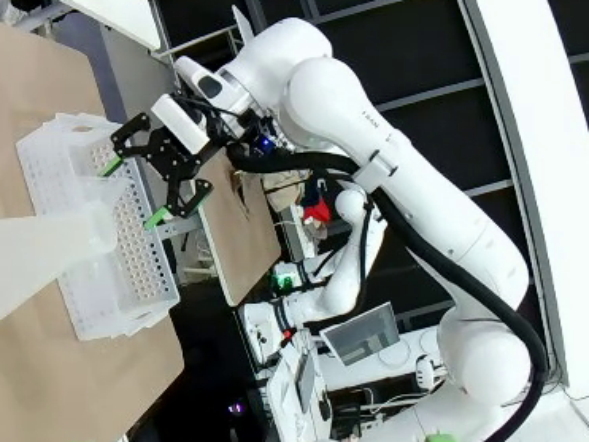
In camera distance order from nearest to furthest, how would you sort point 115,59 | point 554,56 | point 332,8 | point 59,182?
point 59,182 < point 115,59 < point 554,56 < point 332,8

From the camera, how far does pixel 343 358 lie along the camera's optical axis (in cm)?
274.6

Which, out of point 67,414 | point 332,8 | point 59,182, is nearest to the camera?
point 67,414

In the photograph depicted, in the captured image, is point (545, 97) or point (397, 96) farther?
point (397, 96)

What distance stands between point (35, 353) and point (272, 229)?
224.4 cm

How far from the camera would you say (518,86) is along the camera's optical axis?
415.5 cm

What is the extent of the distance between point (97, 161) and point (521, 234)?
427.0 centimetres

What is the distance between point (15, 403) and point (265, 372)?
1.469 metres

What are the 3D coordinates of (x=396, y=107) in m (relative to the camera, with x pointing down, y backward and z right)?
(-0.921, -4.532, 0.815)

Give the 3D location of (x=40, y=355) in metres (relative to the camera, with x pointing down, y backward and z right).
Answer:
(0.145, -0.587, -0.284)

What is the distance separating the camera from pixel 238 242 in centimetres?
213.5

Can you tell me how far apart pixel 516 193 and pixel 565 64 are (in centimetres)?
112.4

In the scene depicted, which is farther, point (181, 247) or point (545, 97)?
point (545, 97)

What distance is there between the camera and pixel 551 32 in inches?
160.51

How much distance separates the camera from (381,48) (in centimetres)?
447.8

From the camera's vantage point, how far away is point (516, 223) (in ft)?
14.800

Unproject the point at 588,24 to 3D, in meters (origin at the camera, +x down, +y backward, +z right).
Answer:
(-1.625, -4.034, 2.340)

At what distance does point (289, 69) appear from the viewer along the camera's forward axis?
0.725 m

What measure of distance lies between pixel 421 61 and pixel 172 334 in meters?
3.992

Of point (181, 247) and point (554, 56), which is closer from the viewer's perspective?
point (181, 247)

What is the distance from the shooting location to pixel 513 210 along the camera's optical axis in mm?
4499

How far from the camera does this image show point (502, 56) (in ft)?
13.611

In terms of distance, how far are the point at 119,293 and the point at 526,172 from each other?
13.202ft
